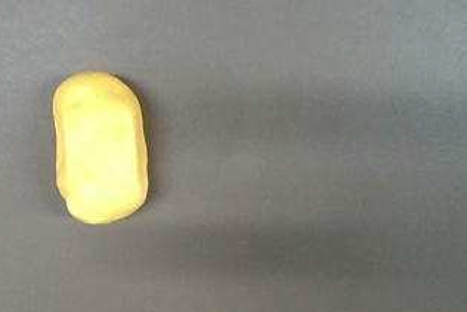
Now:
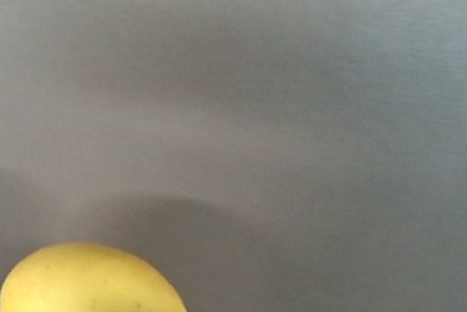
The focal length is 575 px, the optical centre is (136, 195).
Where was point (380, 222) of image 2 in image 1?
[419, 122]
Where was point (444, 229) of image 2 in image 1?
[460, 120]
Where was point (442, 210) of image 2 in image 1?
[456, 108]
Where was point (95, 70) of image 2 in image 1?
[238, 62]
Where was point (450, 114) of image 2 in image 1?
[445, 50]
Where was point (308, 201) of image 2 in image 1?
[372, 116]
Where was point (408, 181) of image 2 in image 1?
[430, 93]
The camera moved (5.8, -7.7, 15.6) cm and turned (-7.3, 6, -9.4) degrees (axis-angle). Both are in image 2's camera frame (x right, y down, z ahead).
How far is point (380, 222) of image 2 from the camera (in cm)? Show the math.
In image 1: (419, 122)
Lens distortion: small
With the camera's turn undone = (419, 122) rotated by (7.3, -6, 9.4) degrees = (366, 93)
Disparity in y = 93 - 222 = -129 px
Pixels from centre = 93 - 195 = -102 px
Depth = (focal length · move down - pixels from centre · move ahead) / disparity = (575 · (-7.7) - (-102) · 15.6) / (-129) = (-4427.5 - (-1591.2)) / (-129) = -2836.3 / (-129) = 22.0 cm
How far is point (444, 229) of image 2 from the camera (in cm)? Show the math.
In image 1: (460, 120)
Lens distortion: small
With the camera's turn undone = (460, 120) rotated by (7.3, -6, 9.4) degrees = (403, 98)
Disparity in y = 98 - 229 = -131 px
Pixels from centre = 98 - 195 = -97 px
Depth = (focal length · move down - pixels from centre · move ahead) / disparity = (575 · (-7.7) - (-97) · 15.6) / (-131) = (-4427.5 - (-1513.2)) / (-131) = -2914.3 / (-131) = 22.2 cm
